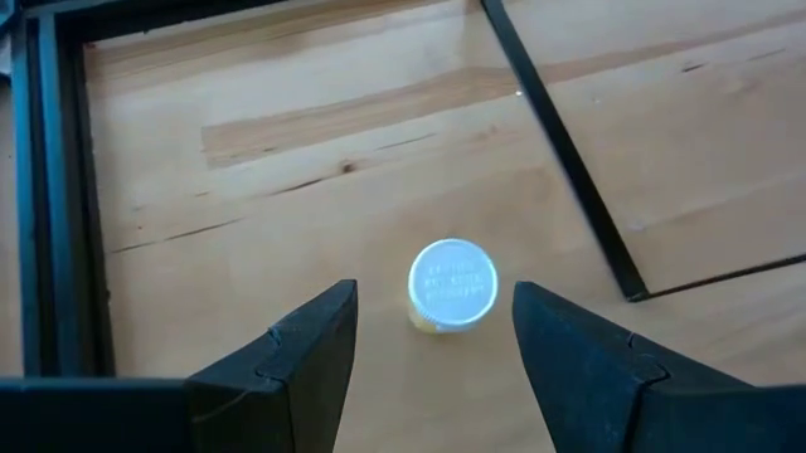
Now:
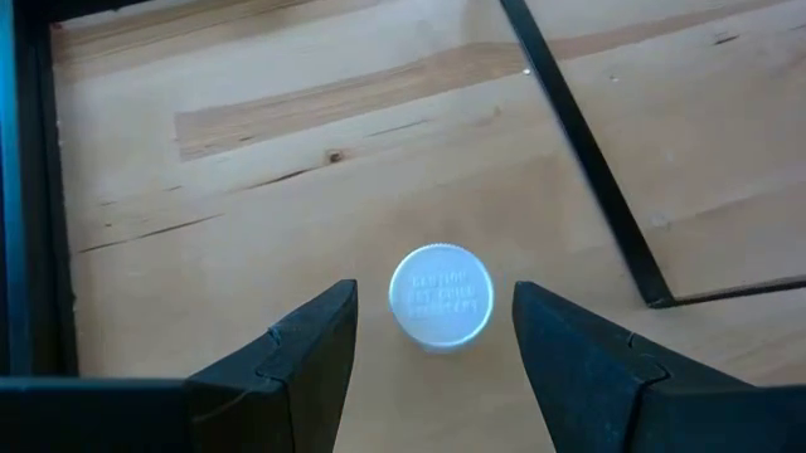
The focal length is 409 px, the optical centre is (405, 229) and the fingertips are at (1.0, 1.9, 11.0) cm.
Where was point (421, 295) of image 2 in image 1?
[436, 281]
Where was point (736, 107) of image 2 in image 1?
[701, 127]
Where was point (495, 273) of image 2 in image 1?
[498, 266]
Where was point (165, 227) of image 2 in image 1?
[193, 229]
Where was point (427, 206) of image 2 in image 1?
[430, 212]
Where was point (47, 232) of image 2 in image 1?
[86, 233]
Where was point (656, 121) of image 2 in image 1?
[633, 138]
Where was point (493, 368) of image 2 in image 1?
[493, 354]
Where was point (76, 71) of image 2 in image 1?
[107, 87]
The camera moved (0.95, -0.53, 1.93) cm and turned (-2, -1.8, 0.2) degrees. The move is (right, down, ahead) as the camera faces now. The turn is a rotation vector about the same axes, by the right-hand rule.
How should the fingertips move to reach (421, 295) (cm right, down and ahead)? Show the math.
Same point in image 1: (436, 281)
Lens distortion: small
Without the rotation = (436, 281) rotated by (2, 1.8, -0.2) degrees = (449, 267)
Shift in x = 449 - 421 = 28 px
Pixels from centre = 449 - 405 = 44 px
Depth = (focal length * move right - pixels from centre * move ahead) / shift = (409 * 0.95 - 44 * 1.93) / 28 = (388.55 - 84.92) / 28 = 303.63 / 28 = 10.8 cm
Right of the camera = (x - centre x) * depth / focal length = (421 - 405) * 10.8 / 409 = 0.4 cm
Down from the camera = (y - centre y) * depth / focal length = (295 - 229) * 10.8 / 409 = 1.7 cm
From the fingertips = (right, down, depth) - fingertips = (0.4, 1.7, 10.8) - (1.0, 1.9, 11.0) = (-0.6, -0.2, -0.2) cm
Between the fingers? yes
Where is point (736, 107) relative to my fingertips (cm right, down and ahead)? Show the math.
Same point in image 1: (701, 127)
Lens distortion: small
Without the rotation = (701, 127) rotated by (2, 1.8, -0.2) degrees = (724, 108)
Shift in x = 724 - 736 = -12 px
Pixels from centre = 724 - 405 = 319 px
Depth = (focal length * move right - pixels from centre * move ahead) / shift = (409 * 0.95 - 319 * 1.93) / (-12) = (388.55 - 615.67) / (-12) = -227.12 / (-12) = 18.9 cm
Right of the camera ~ 15.5 cm
Down from the camera ~ -5.7 cm
From the fingertips = (right, down, depth) - fingertips = (15.5, -5.7, 18.9) - (1.0, 1.9, 11.0) = (14.5, -7.6, 7.9) cm
Between the fingers? no
